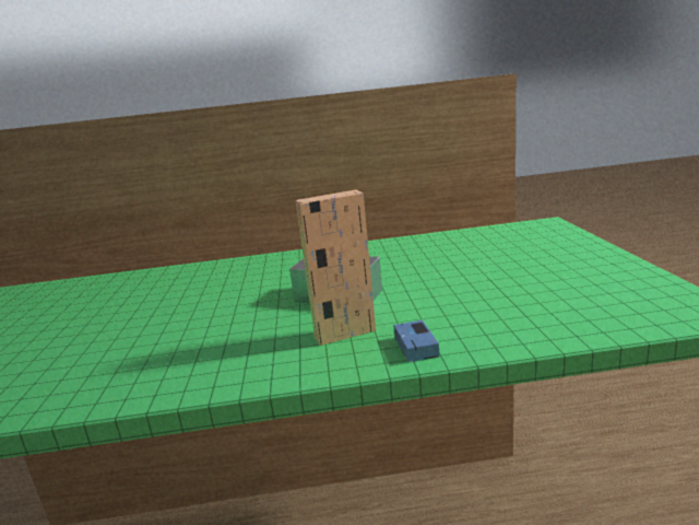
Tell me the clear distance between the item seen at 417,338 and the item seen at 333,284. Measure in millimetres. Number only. 31
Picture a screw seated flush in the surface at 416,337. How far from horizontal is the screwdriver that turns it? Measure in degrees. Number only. 90
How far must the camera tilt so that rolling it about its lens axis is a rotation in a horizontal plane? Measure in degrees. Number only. 71
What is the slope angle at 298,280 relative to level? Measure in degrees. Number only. 90
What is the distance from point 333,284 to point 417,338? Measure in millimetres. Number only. 120
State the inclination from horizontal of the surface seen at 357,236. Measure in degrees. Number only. 90
